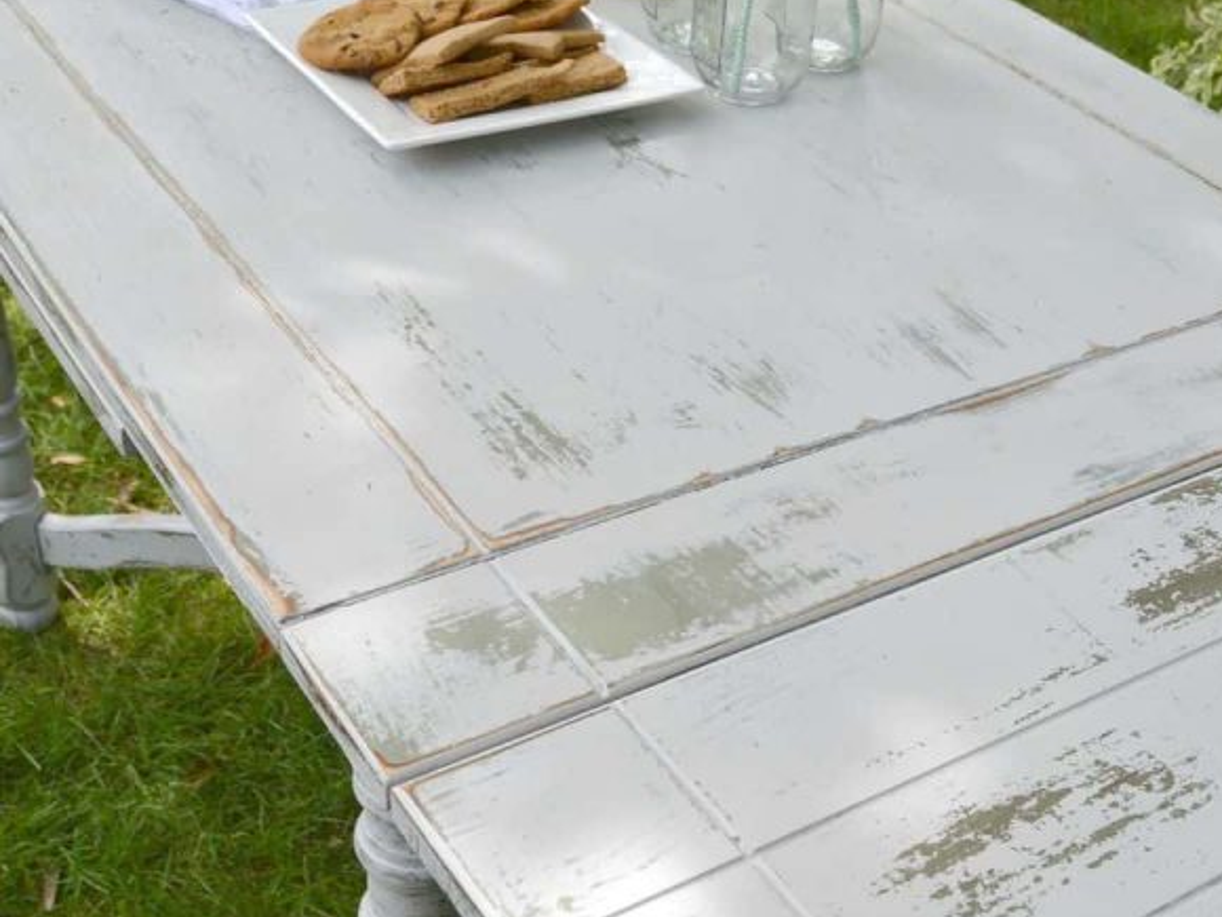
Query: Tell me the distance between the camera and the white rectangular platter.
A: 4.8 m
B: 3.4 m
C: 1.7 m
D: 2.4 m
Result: C
